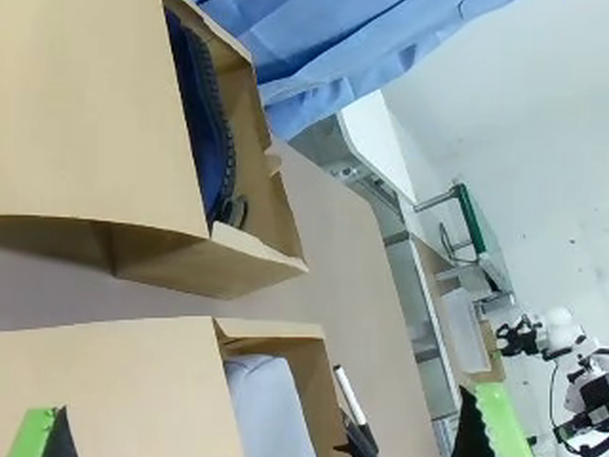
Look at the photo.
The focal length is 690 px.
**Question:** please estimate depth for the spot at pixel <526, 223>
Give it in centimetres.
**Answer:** 347.8 cm

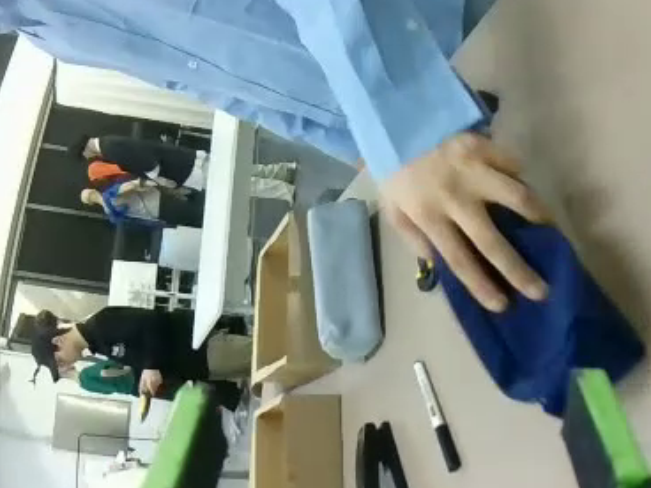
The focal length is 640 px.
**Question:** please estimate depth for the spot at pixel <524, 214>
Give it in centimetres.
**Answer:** 44.0 cm

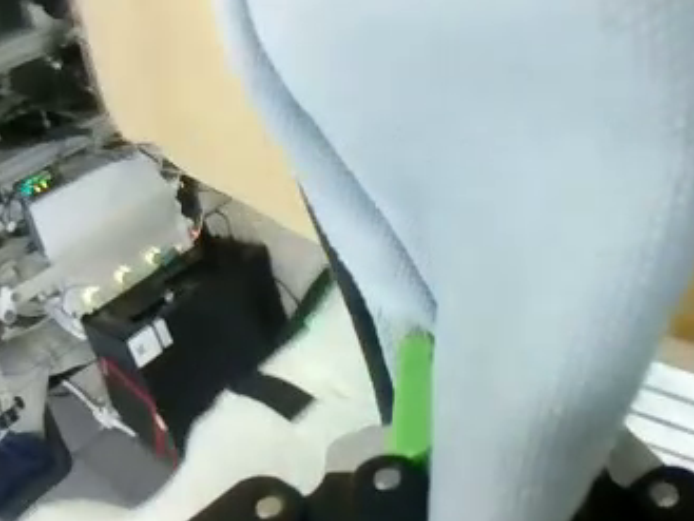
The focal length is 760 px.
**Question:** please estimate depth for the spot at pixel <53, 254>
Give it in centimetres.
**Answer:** 213.1 cm

